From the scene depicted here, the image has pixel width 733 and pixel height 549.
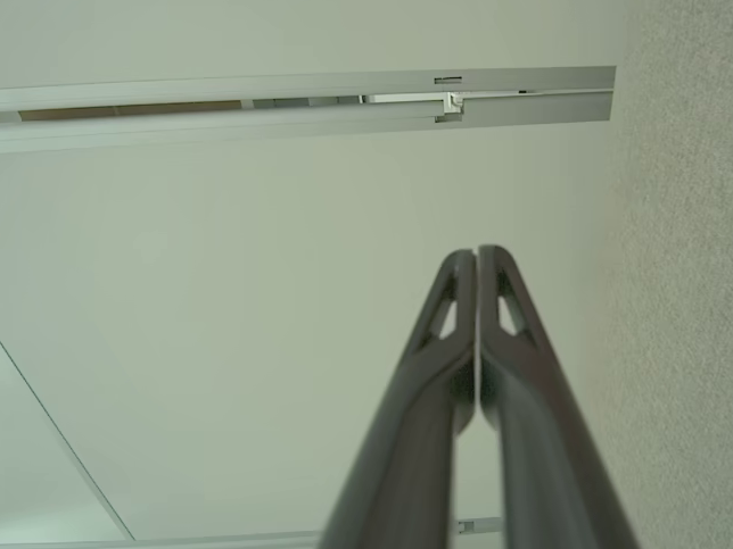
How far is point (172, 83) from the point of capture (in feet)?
2.292

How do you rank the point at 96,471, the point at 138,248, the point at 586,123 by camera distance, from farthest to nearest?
1. the point at 96,471
2. the point at 138,248
3. the point at 586,123

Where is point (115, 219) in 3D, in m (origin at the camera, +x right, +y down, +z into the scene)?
(-0.339, -0.078, 0.826)

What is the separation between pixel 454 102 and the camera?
2.294 ft

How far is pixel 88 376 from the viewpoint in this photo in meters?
1.016

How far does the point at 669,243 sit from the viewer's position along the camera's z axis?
28.0 cm

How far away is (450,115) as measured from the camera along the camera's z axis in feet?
2.316

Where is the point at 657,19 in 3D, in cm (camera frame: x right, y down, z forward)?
(16.2, -14.3, 28.0)

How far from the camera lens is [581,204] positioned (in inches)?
30.41

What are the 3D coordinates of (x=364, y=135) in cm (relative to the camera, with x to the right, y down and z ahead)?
(-0.1, -18.3, 73.1)

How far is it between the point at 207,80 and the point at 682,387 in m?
0.626

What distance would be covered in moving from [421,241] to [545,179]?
203 mm

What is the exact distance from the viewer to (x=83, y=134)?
73.4 cm

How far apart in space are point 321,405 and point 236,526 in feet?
1.398

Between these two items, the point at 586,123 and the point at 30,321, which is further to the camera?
the point at 30,321

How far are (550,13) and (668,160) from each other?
1.426ft

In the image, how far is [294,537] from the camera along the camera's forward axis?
1.305 m

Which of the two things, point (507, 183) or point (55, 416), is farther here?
point (55, 416)

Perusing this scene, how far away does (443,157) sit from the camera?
0.743m

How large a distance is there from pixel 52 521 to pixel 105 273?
68.1 cm

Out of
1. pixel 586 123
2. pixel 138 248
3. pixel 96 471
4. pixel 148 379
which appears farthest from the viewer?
pixel 96 471

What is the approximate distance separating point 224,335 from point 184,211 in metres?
0.233
